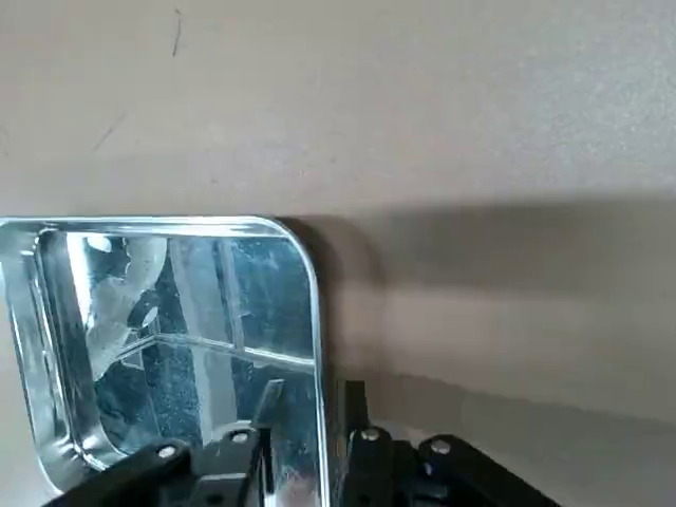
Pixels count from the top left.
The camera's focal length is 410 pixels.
Question: More than 400 millimeters between the camera and the tray seen at column 180, row 317?
a: No
b: Yes
Answer: a: No

Question: From this vantage point, how far off is point column 505, row 27?
a: 122 millimeters
b: 210 millimeters
Answer: a: 122 millimeters

Question: Quick one: depth of point column 498, row 475?
a: 50 millimeters
b: 165 millimeters
c: 301 millimeters
d: 91 millimeters
Answer: d: 91 millimeters

Question: Say the depth of point column 43, row 470.
a: 136 millimeters
b: 64 millimeters
c: 30 millimeters
d: 289 millimeters
Answer: d: 289 millimeters

Question: whats closer to the camera point column 195, row 318 or point column 520, row 439
a: point column 520, row 439
b: point column 195, row 318
Answer: a: point column 520, row 439

